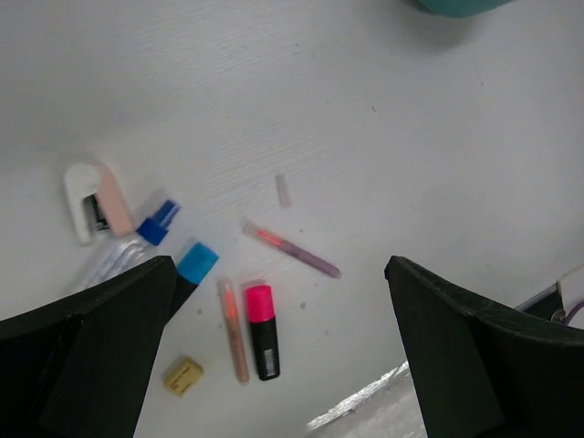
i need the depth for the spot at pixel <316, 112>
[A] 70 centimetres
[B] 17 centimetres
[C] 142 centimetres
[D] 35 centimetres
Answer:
[D]
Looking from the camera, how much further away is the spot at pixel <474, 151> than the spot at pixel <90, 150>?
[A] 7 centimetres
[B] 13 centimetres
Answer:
[B]
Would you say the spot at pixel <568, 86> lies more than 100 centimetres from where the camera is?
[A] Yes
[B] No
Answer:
[B]
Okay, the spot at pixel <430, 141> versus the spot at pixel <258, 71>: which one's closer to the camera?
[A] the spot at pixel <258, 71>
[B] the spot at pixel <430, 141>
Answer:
[A]
